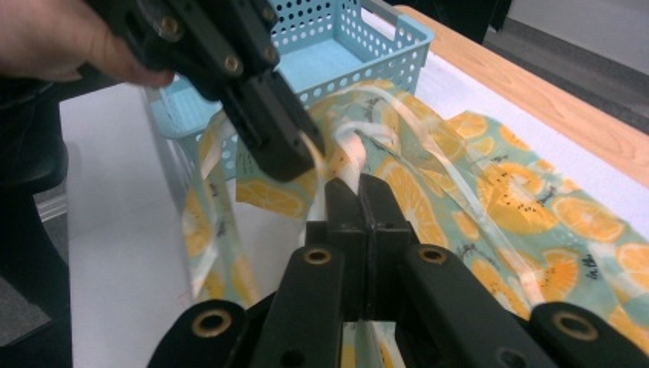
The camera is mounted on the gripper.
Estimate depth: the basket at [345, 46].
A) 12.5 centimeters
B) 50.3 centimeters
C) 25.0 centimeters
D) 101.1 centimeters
B)
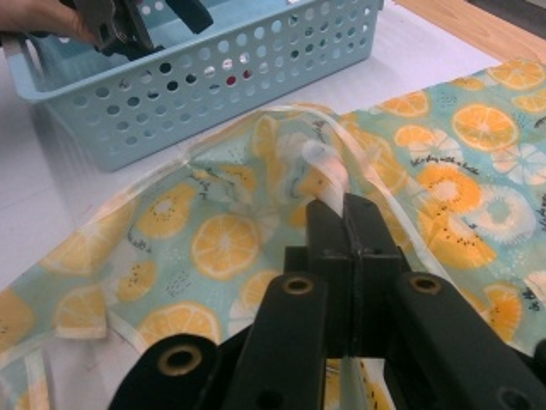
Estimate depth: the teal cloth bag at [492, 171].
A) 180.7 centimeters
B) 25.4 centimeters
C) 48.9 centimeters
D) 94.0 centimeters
B)
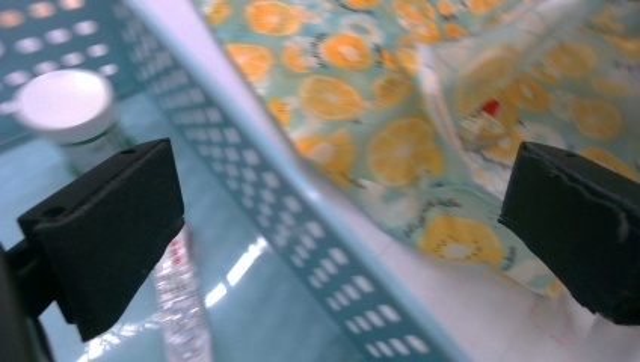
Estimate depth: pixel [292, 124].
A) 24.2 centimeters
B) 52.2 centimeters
A)
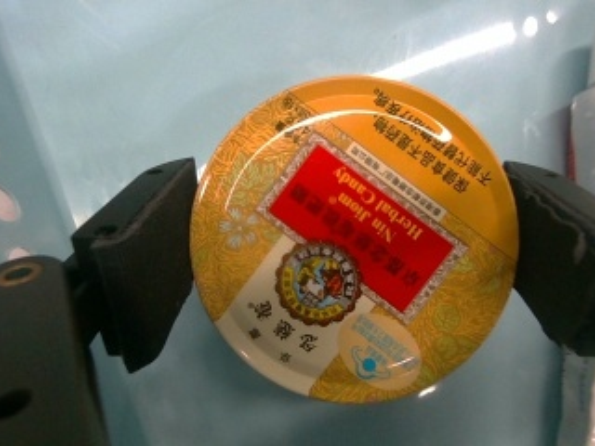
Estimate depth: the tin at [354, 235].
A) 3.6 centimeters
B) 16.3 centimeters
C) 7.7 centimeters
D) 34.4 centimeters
C)
